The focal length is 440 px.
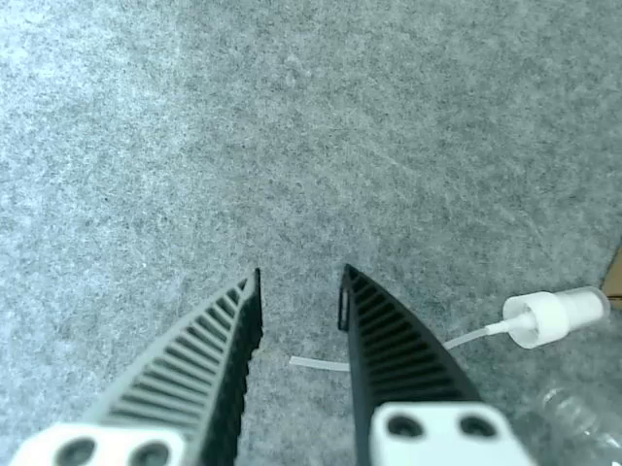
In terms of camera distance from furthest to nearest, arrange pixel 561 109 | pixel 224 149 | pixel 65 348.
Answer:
1. pixel 561 109
2. pixel 224 149
3. pixel 65 348

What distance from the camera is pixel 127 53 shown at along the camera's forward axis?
23.3 cm

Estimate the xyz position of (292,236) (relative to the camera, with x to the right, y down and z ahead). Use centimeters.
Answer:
(-0.9, 0.0, 21.7)

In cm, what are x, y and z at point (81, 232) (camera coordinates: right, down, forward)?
(-10.9, -0.1, 21.0)

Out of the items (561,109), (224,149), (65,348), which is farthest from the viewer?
(561,109)

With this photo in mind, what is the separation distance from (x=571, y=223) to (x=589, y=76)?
94mm

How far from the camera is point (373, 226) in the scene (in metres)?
0.22

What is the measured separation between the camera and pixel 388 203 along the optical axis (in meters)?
0.23

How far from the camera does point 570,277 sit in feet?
0.74

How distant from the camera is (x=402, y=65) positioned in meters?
0.25

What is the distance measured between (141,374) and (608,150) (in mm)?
266

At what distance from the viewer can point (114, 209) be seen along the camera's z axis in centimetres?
21.4

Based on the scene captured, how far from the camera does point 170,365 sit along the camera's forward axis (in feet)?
0.31

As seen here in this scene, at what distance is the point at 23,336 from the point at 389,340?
17.6 centimetres

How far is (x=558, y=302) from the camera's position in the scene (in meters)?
0.20

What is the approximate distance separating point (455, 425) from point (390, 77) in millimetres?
207

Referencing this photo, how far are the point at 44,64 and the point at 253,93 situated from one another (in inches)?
4.29

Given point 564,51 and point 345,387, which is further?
point 564,51

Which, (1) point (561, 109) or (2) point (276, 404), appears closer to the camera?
(2) point (276, 404)

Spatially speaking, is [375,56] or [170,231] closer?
[170,231]

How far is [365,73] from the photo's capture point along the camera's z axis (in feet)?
0.80

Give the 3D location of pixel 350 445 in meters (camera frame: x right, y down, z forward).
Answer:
(0.018, 0.093, 0.196)

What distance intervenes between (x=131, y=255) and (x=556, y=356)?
0.692ft
